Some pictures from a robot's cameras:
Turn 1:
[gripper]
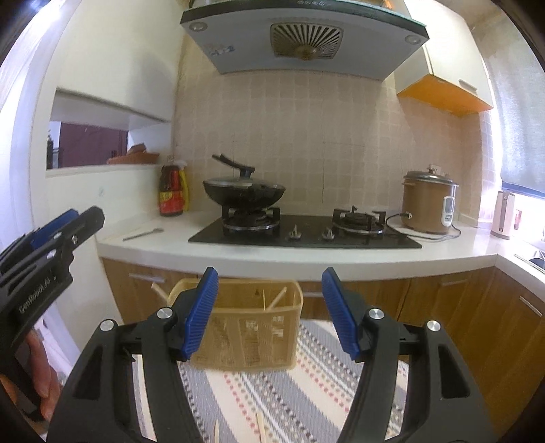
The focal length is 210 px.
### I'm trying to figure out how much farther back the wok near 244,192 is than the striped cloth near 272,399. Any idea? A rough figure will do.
40cm

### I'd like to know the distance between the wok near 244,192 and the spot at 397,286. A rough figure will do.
53cm

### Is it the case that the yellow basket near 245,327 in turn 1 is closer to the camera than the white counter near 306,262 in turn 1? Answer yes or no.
yes

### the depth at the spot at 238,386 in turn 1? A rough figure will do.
25cm

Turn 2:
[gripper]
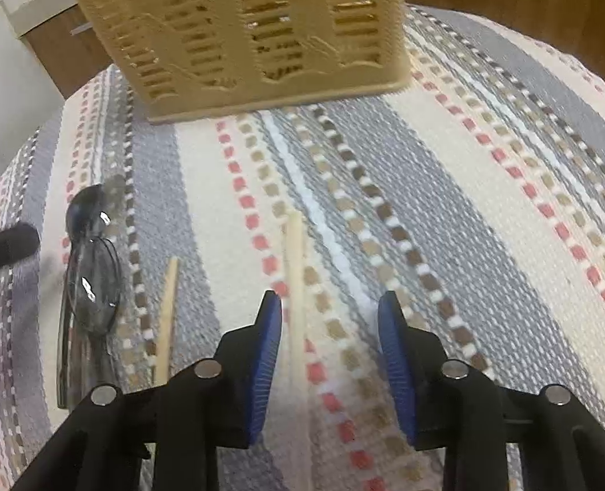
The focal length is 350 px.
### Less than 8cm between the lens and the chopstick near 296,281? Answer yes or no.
no

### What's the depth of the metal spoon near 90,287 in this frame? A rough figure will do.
17cm

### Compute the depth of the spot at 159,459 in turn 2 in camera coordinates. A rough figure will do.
6cm

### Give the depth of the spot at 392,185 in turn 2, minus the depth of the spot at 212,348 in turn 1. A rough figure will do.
-11cm

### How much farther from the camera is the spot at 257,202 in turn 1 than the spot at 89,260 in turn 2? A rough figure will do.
50cm

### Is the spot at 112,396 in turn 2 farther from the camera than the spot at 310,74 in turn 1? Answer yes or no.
no

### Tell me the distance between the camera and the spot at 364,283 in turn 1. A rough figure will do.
48cm

